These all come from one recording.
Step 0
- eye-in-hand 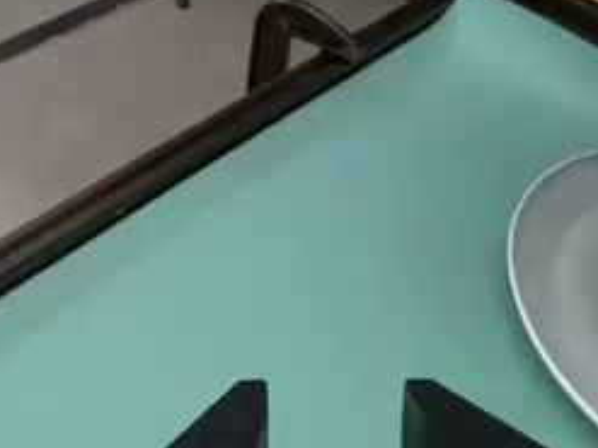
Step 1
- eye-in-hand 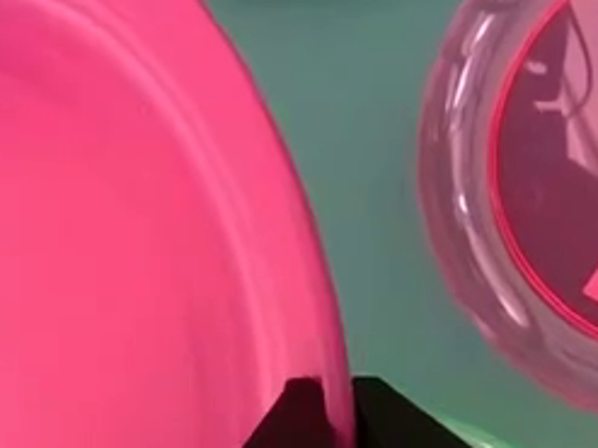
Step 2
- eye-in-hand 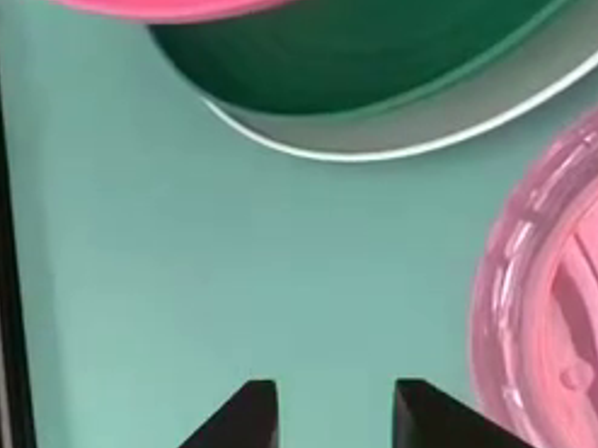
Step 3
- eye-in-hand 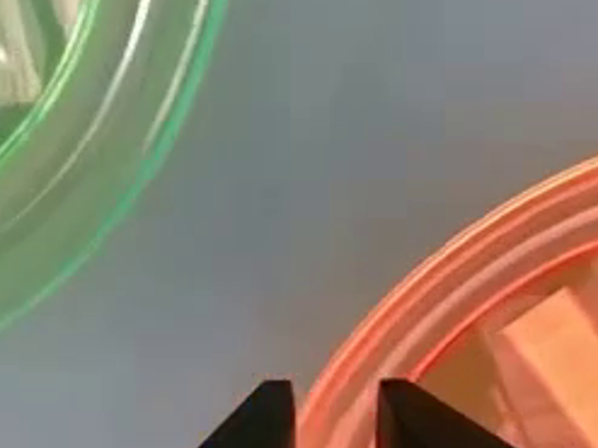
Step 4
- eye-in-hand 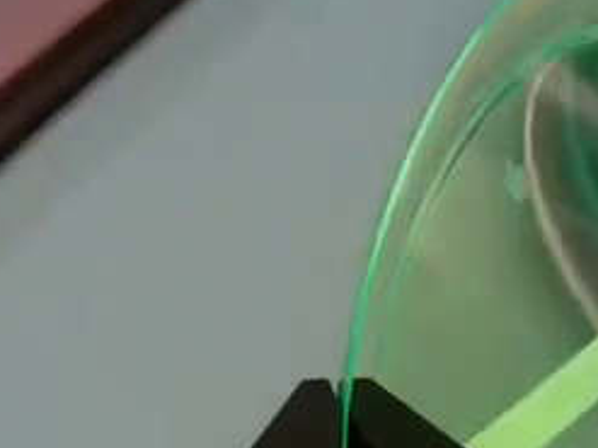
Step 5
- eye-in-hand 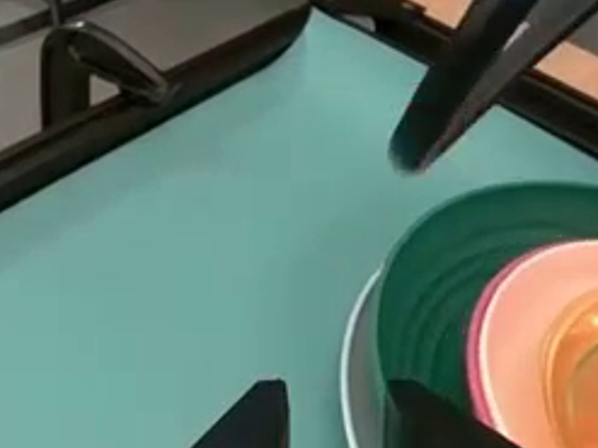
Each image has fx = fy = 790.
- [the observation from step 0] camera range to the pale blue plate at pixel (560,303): 422 mm
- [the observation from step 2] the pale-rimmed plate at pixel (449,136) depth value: 274 mm
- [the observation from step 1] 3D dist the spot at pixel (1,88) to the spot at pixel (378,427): 98 mm
